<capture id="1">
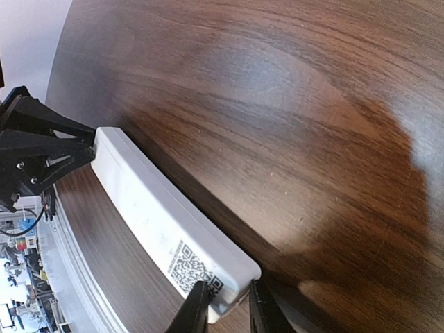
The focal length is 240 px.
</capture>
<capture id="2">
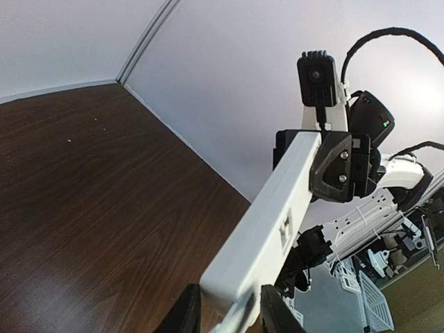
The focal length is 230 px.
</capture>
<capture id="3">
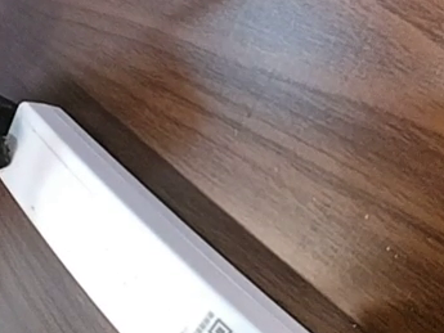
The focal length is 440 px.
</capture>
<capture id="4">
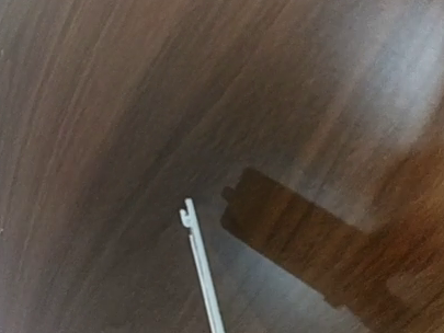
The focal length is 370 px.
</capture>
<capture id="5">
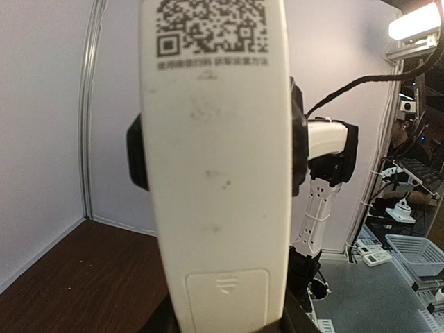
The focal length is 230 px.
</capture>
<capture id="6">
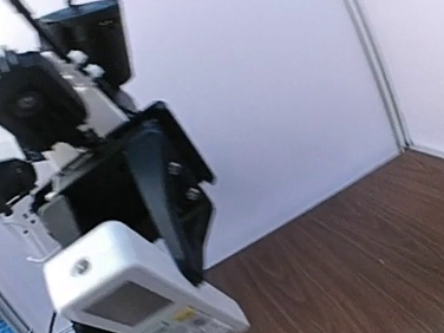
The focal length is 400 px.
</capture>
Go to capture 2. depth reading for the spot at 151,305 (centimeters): 30.1
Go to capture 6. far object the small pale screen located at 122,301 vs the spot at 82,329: spot at 82,329
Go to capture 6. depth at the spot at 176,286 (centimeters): 16.1
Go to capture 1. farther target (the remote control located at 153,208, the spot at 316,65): remote control located at 153,208
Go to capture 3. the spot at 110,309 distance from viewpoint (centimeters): 12.6
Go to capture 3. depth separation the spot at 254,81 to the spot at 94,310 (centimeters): 3.5
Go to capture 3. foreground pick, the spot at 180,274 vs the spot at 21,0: spot at 180,274
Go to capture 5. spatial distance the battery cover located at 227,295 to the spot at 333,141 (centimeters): 37.0
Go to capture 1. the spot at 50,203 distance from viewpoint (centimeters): 35.2
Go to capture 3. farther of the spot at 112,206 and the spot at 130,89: spot at 130,89
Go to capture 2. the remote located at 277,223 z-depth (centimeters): 10.5
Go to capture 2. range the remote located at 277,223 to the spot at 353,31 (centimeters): 66.9
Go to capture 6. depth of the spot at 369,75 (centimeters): 88.6
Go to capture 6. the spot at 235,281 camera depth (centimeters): 72.5
